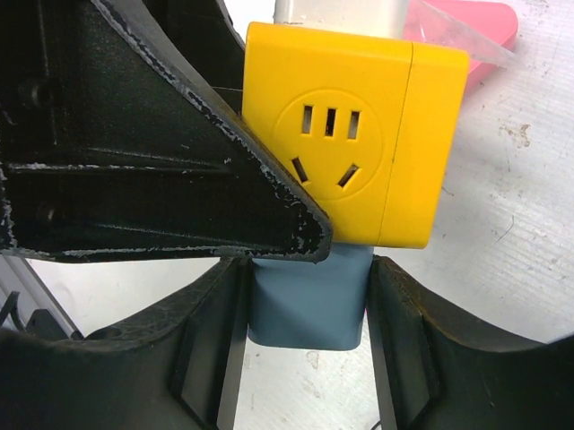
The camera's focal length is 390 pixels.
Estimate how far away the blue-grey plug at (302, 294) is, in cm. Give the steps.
Physical size ≈ 3.7 cm
Opposite edges: (253, 291), (365, 299)
Apparent size = √((365 - 253)² + (299 - 291)²) = 112 px
Depth = focal length × physical size / apparent size = 390 × 3.7 / 112 = 12.9 cm
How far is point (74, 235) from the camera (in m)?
0.099
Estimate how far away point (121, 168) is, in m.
0.093
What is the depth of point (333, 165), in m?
0.107
